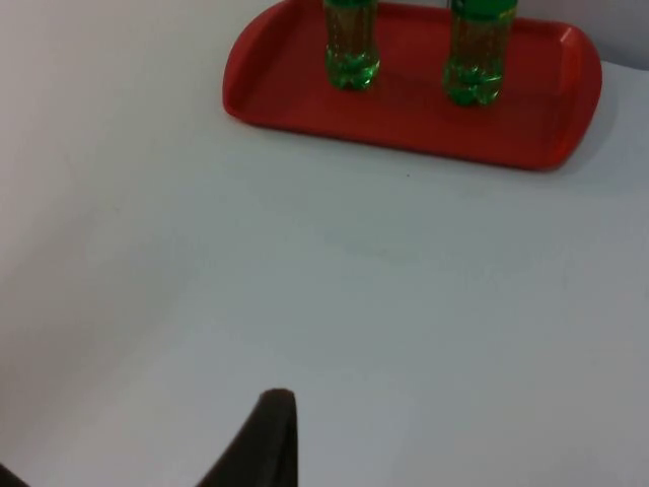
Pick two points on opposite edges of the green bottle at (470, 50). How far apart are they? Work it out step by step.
Physical span ≈ 5.2 cm
Opposite edges: (450, 48), (505, 54)
Apparent span = sqrt((505 - 450)^2 + (54 - 48)^2) = 55 px
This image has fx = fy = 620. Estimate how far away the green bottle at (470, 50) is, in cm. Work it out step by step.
Depth = focal length * physical span / apparent span = 620 * 5.2 / 55 = 58.6 cm
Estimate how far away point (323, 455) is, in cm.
41.1
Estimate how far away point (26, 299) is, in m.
0.508
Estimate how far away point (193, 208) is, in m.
0.569
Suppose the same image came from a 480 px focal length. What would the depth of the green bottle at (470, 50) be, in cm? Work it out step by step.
Depth = focal length * physical span / apparent span = 480 * 5.2 / 55 = 45.4 cm
